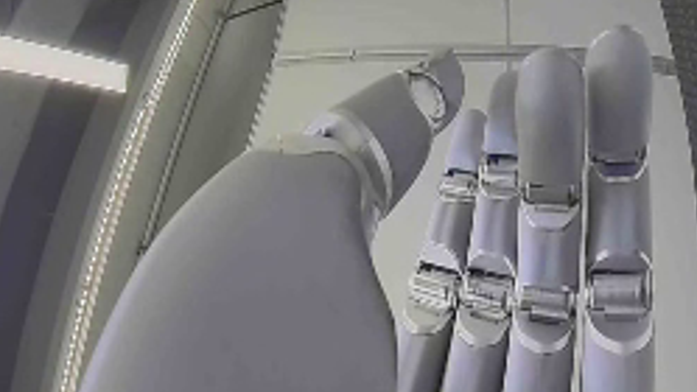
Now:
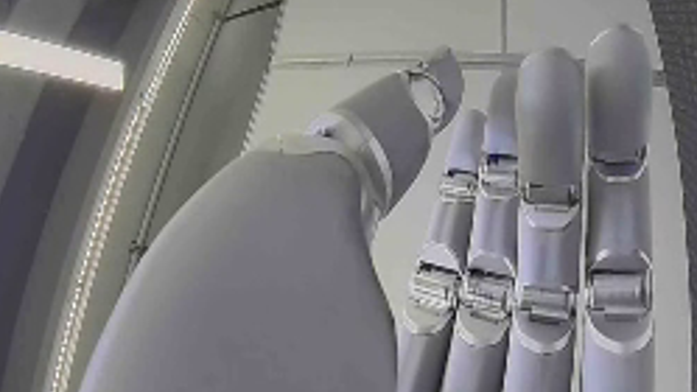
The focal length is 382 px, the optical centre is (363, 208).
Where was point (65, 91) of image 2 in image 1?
[68, 94]
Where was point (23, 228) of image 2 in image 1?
[29, 232]
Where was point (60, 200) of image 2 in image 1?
[65, 203]
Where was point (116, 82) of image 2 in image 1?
[119, 84]
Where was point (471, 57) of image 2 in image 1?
[475, 49]
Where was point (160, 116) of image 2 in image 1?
[165, 116]
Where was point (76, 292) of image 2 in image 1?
[83, 296]
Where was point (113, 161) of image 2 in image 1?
[118, 162]
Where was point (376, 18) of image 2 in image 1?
[379, 12]
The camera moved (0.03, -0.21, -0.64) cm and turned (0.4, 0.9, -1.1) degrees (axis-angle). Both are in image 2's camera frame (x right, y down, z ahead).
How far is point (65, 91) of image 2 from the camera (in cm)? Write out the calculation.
In image 1: (68, 94)
Lens distortion: too large to triangulate
Estimated depth ≈ 128.3 cm
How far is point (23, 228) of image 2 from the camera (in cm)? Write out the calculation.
In image 1: (29, 232)
Lens distortion: too large to triangulate
Estimated depth ≈ 115.5 cm
